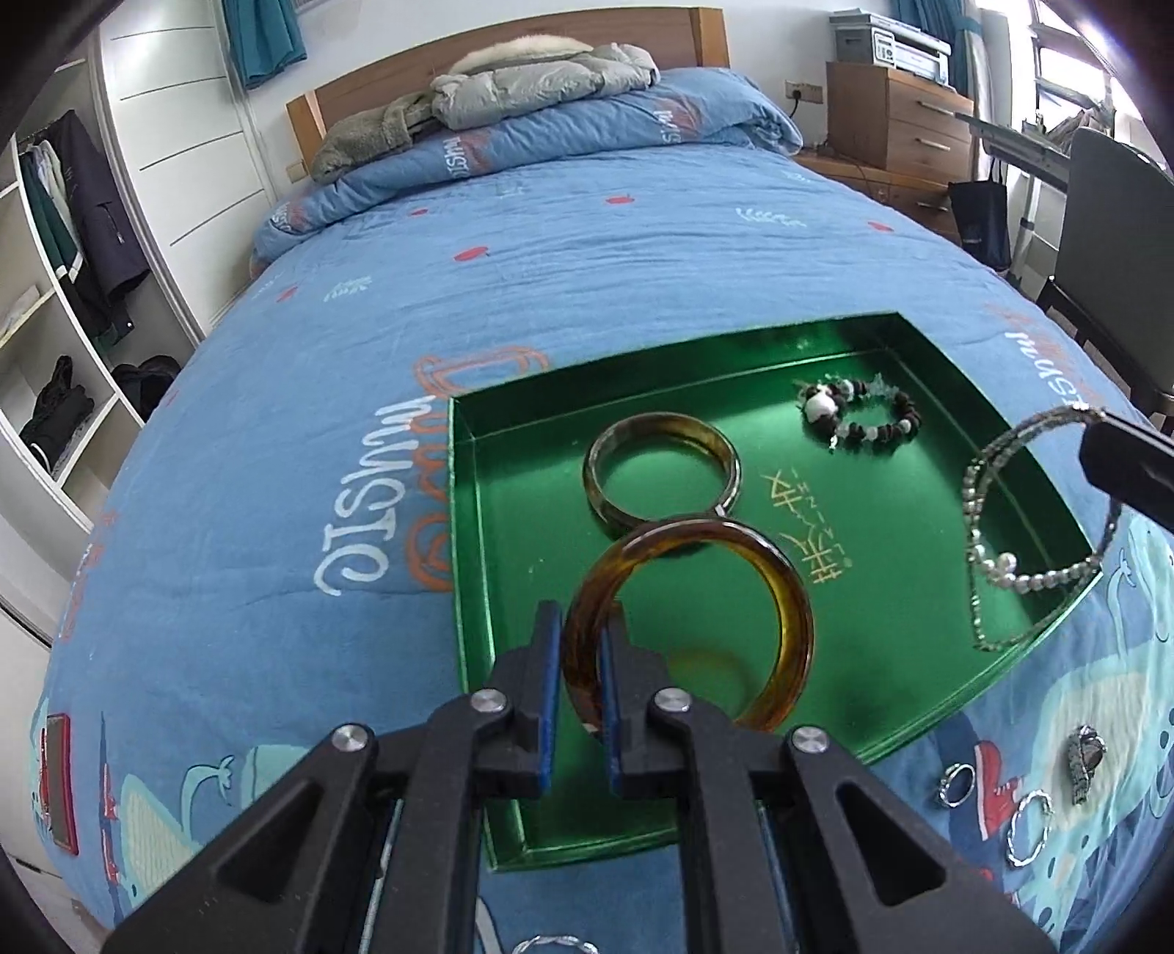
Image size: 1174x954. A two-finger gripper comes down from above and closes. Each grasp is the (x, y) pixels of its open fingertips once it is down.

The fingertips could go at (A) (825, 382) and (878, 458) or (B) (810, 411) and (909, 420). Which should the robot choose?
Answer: A

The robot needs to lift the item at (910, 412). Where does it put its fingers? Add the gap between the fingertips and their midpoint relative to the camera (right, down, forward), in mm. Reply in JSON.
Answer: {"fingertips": [[831, 378], [900, 462]], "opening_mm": 75, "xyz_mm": [164, -45, 222]}

